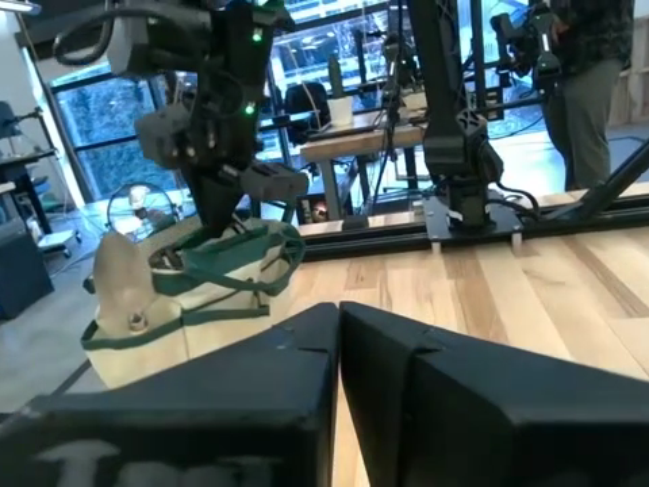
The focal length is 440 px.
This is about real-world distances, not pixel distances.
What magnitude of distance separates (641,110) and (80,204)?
18.200 feet

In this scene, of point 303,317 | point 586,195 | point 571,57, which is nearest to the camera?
point 303,317

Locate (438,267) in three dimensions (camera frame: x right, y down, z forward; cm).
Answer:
(15.0, 3.1, 58.9)

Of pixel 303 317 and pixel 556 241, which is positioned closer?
pixel 303 317

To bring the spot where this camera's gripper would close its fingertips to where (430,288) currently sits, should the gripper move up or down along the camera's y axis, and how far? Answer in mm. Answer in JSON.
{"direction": "down", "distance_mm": 35}

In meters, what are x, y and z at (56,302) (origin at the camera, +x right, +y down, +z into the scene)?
(-1.913, 0.419, 2.986)

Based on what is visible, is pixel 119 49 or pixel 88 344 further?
pixel 88 344

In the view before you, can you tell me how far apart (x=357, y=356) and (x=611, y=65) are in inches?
94.49

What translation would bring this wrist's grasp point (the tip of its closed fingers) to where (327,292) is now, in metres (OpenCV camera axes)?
(0.000, 0.045, 0.467)

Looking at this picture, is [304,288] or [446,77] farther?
[304,288]

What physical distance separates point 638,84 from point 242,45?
441.4 cm

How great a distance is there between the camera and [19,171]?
137.60 inches

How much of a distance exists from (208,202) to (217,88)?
4.38 inches

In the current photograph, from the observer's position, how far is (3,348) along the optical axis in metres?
2.459

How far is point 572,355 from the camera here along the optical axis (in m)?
0.387

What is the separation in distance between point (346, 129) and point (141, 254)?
178.5cm

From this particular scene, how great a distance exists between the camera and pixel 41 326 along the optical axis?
265.1cm

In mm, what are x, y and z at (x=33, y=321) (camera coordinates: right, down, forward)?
(-1913, 511, 2736)

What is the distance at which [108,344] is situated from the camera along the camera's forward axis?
0.344 meters

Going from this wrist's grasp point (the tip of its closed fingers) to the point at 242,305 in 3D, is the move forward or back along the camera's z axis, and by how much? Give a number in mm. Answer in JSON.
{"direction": "forward", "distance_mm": 263}

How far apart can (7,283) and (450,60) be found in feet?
10.837

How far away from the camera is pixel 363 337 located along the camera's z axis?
0.089m

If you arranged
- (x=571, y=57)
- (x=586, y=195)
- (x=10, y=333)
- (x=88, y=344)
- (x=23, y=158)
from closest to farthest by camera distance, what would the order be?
(x=88, y=344)
(x=586, y=195)
(x=571, y=57)
(x=10, y=333)
(x=23, y=158)

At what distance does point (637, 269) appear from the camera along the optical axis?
496 mm

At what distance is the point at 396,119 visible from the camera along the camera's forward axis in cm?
191.1

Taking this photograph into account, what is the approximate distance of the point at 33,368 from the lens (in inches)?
86.33

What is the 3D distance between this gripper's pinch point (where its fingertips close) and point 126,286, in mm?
278
